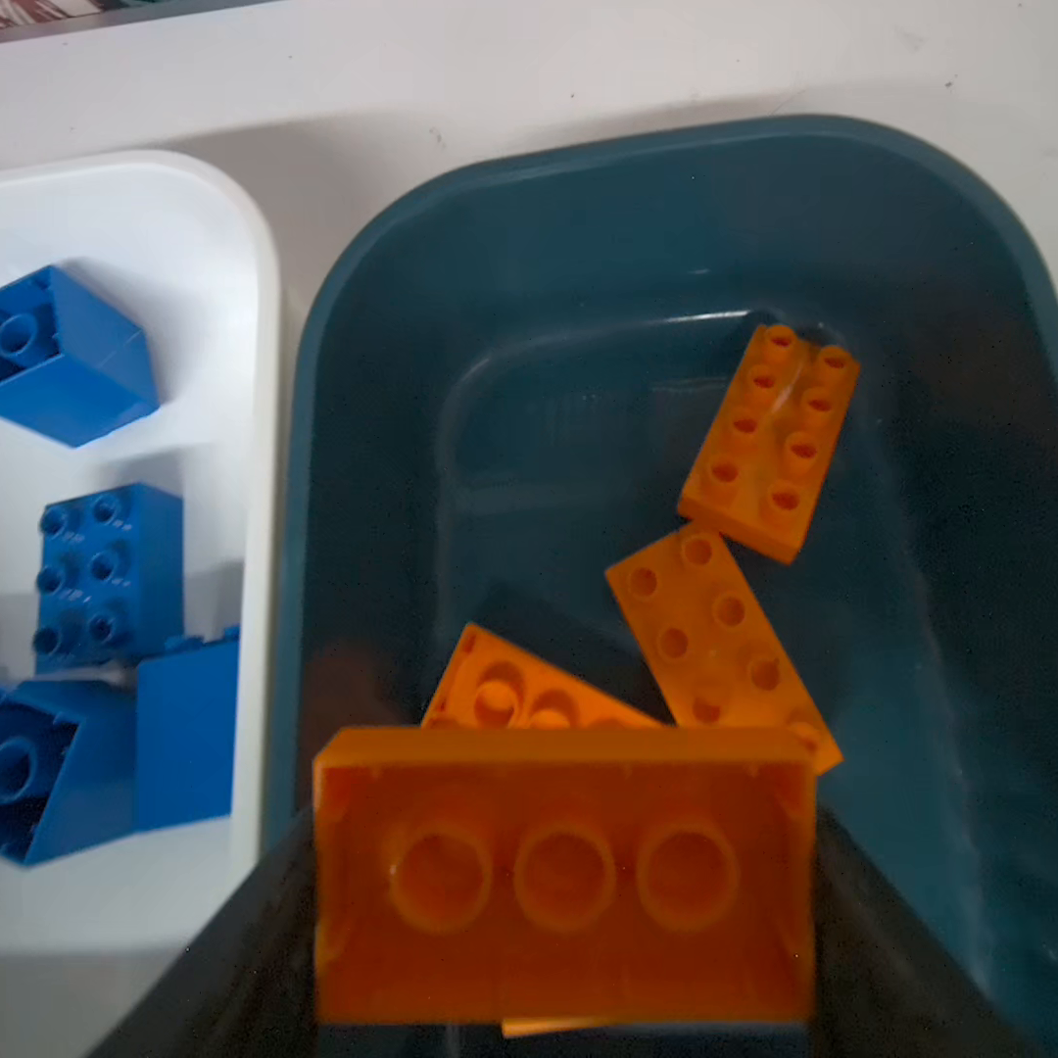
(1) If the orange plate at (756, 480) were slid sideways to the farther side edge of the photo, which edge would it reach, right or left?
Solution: Left
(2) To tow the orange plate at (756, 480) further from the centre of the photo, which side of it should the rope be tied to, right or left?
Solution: Right
